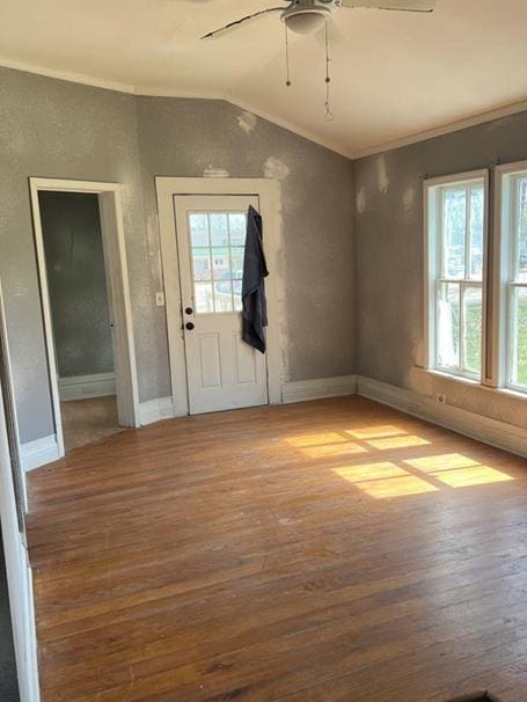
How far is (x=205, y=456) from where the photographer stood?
15.9 feet

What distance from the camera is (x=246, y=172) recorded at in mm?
5975

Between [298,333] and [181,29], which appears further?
[298,333]

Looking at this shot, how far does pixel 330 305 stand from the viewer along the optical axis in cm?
648

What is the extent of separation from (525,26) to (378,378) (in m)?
3.52

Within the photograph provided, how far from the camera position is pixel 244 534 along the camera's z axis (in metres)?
3.47

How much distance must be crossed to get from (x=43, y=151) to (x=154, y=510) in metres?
2.88

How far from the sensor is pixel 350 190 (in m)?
6.39

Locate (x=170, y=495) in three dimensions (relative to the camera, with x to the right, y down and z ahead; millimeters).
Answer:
(-603, 942, 4107)

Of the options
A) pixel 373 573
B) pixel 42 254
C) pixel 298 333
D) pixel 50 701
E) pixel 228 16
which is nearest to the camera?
pixel 50 701

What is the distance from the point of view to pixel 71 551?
337 centimetres

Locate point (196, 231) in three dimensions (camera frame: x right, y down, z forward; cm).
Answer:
(-62, -110, 589)

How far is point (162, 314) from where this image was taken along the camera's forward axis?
5.85m

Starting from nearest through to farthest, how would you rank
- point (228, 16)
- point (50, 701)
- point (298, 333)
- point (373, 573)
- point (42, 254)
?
1. point (50, 701)
2. point (373, 573)
3. point (228, 16)
4. point (42, 254)
5. point (298, 333)

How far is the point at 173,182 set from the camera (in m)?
5.73

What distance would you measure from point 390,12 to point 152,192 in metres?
2.66

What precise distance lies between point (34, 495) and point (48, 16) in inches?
117

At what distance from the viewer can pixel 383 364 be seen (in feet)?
20.3

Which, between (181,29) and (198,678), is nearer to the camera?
(198,678)

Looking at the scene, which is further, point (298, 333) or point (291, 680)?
point (298, 333)

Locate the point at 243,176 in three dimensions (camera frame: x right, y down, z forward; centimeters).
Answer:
(-18, -162, 597)

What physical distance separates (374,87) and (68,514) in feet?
12.2

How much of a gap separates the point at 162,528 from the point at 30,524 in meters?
0.82
